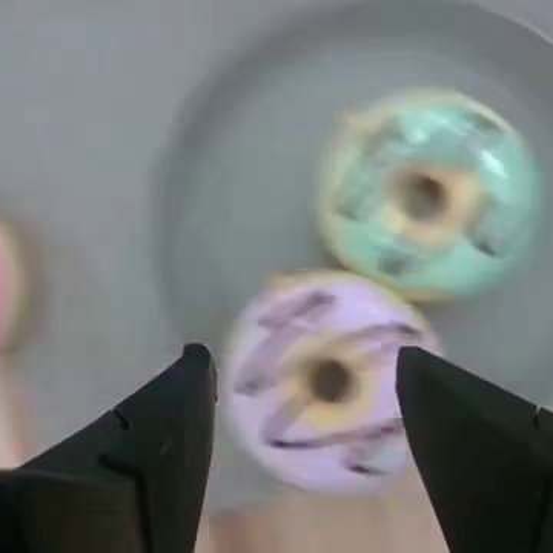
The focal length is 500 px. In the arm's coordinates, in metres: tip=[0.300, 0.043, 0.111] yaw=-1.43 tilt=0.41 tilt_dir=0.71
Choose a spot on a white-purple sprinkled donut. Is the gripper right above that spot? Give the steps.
White-purple sprinkled donut: pixel (327, 383)
Where the gripper would land: (335, 326)
Error right in the image ≈ -0.002 m
Error up in the image ≈ -0.021 m
Image right, in the arm's axes = (cos(yaw), sin(yaw)) = (cos(-1.43), sin(-1.43)) = (0.140, -0.990)
Image up, in the arm's axes = (-sin(yaw), cos(yaw)) = (0.990, 0.140)
Move = error right · image right + error up · image up = -0.002 · (0.140, -0.990) + (-0.021) · (0.990, 0.140) = (-0.021, -0.001) m
Target = tip + move = (0.300, 0.043) + (-0.021, -0.001) = (0.279, 0.042) m
Distance to move = √((-0.021)² + (-0.001)²) = 0.021 m
Lined up (within 0.02 m)? 0.021 ≥ 0.02, so no
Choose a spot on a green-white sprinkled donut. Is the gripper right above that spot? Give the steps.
Green-white sprinkled donut: pixel (427, 194)
Where the gripper would land: (335, 326)
Error right in the image ≈ 0.034 m
Error up in the image ≈ 0.051 m
Image right, in the arm's axes = (cos(yaw), sin(yaw)) = (cos(-1.43), sin(-1.43)) = (0.140, -0.990)
Image up, in the arm's axes = (-sin(yaw), cos(yaw)) = (0.990, 0.140)
Move = error right · image right + error up · image up = 0.034 · (0.140, -0.990) + 0.051 · (0.990, 0.140) = (0.055, -0.027) m
Target = tip + move = (0.300, 0.043) + (0.055, -0.027) = (0.355, 0.016) m
Distance to move = √(0.055² + (-0.027)²) = 0.061 m
Lined up (within 0.02 m)? 0.061 ≥ 0.02, so no
